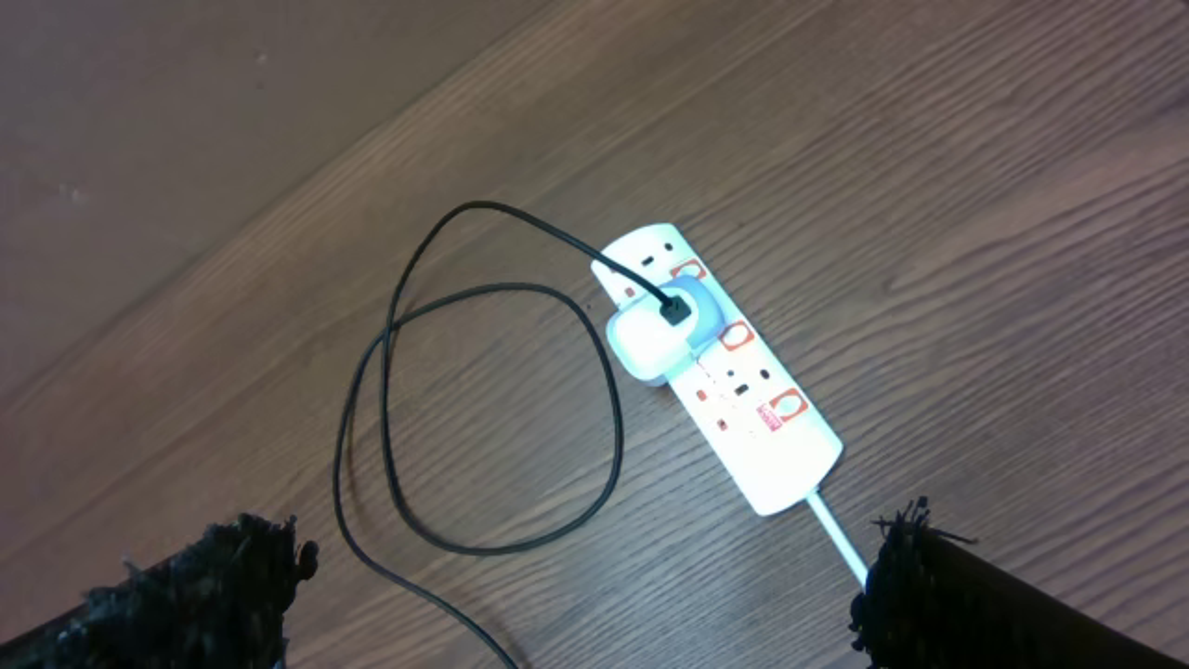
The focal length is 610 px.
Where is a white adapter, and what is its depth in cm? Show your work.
Position in the image: (703, 354)
Endpoints: (706, 438), (788, 373)
Span in pixels = √((788 - 706)² + (438 - 373)²) = 105 px
Real span ≈ 6.4 cm
Distance = focal length × real span / span in pixels = 610 × 6.4 / 105 = 37.2 cm
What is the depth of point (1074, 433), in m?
0.335
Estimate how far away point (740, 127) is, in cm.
44.8
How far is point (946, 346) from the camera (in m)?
0.367
